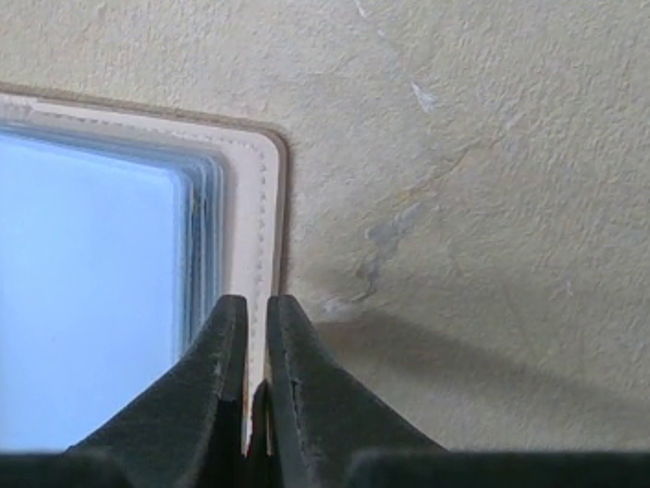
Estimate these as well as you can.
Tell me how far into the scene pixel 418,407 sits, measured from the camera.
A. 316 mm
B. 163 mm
B
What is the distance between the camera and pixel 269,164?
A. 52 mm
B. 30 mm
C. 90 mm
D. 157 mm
D
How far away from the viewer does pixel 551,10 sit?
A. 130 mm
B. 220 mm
A
